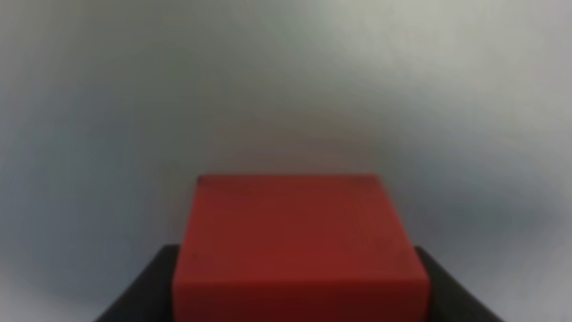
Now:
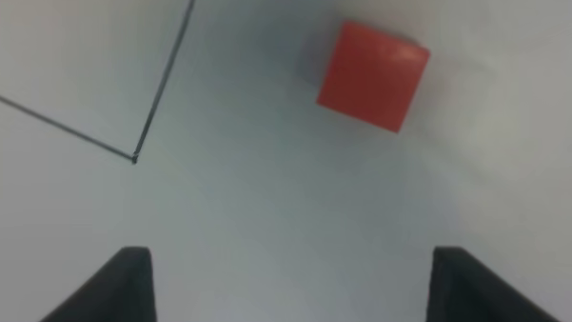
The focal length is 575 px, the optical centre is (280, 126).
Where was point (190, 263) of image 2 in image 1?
out of view
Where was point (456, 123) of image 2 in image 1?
[528, 308]
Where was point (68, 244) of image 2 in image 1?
out of view
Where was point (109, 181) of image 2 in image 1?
out of view
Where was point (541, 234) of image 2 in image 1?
out of view
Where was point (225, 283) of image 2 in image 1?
out of view
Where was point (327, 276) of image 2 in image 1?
out of view
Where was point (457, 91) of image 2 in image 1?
[511, 257]
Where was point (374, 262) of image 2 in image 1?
out of view
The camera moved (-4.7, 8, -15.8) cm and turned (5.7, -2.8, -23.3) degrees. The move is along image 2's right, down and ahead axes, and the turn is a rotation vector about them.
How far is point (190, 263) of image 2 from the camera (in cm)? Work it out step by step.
Match in image 1: out of view, so can't triangulate
Estimated depth ~ 33.4 cm
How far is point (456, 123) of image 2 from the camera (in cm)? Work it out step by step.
Match in image 1: (528, 308)
Lens distortion: small
With the camera's turn undone = (528, 308) rotated by (-5.7, 2.8, 23.3) degrees = (462, 472)
Shift in y = 472 - 123 = 349 px
Pixels from centre = 472 - 126 = 346 px
Depth = (focal length * move down - pixels from centre * move ahead) / shift = (575 * 8 - 346 * (-15.8)) / 349 = (4600 - (-5466.8)) / 349 = 10066.8 / 349 = 28.8 cm
